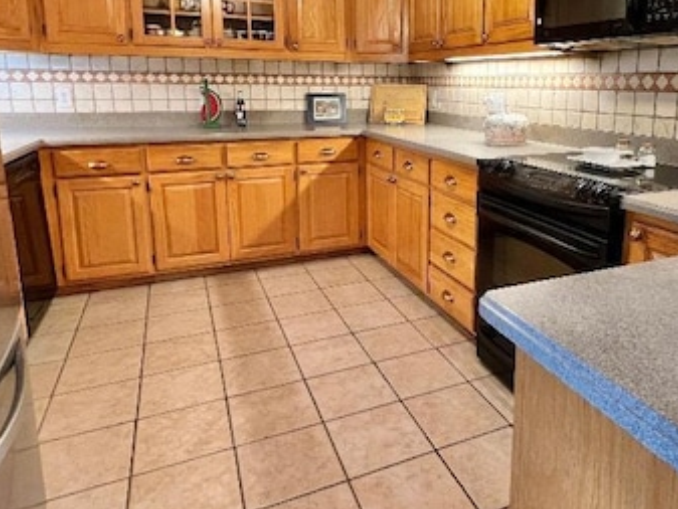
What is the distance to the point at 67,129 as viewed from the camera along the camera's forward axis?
3350 mm

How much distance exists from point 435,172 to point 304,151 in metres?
1.08

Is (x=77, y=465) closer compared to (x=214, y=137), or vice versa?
(x=77, y=465)

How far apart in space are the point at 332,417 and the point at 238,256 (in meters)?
1.63

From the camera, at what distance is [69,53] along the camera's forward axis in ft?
10.4

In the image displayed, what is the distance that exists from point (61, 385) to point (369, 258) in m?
1.83

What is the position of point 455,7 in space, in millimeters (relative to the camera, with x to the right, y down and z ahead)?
(631, -1341, 2585)

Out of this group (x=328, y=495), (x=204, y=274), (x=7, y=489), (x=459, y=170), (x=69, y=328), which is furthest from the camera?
(x=204, y=274)

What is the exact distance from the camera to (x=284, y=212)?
3404 millimetres

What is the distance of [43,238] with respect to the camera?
9.86 feet

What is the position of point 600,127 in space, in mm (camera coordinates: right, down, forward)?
(1162, -558, 2093)

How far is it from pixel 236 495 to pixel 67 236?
1980mm

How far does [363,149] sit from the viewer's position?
11.2ft

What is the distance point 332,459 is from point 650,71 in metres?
1.83

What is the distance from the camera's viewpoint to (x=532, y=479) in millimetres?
779

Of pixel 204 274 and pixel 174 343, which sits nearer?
pixel 174 343

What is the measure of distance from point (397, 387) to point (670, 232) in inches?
48.6

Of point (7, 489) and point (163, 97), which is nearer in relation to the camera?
point (7, 489)

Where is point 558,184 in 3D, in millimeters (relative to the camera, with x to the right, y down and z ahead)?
(733, -234, 1619)

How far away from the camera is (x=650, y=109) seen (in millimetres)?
1823

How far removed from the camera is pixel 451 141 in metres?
2.63

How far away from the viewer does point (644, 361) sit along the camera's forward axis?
0.55 m

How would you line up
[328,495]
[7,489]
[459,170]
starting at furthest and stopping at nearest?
[459,170], [328,495], [7,489]
